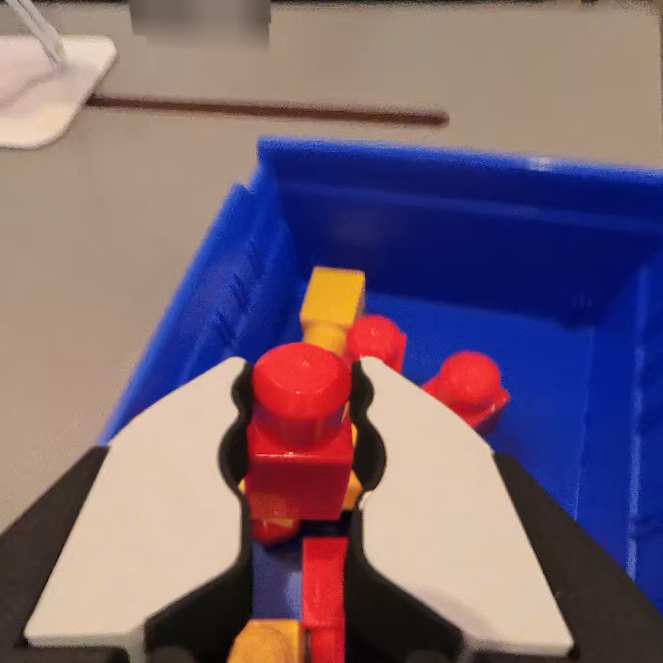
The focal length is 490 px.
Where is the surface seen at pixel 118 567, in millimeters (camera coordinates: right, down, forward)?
(-31, 34, 64)

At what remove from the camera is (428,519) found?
0.251 ft

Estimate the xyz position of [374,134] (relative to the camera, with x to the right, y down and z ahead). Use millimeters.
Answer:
(33, -155, 433)

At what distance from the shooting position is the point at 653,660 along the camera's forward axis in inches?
2.28

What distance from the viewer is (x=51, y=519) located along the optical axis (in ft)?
0.235

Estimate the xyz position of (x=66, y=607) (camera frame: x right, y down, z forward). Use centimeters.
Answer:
(-3.5, 3.7, 5.8)

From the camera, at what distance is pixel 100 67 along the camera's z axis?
52.2 centimetres

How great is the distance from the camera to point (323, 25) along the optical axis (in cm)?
53.0

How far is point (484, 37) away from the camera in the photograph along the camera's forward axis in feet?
1.614

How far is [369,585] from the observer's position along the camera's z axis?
2.60 inches

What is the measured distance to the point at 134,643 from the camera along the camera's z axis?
0.055 metres

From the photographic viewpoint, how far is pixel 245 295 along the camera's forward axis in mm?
266
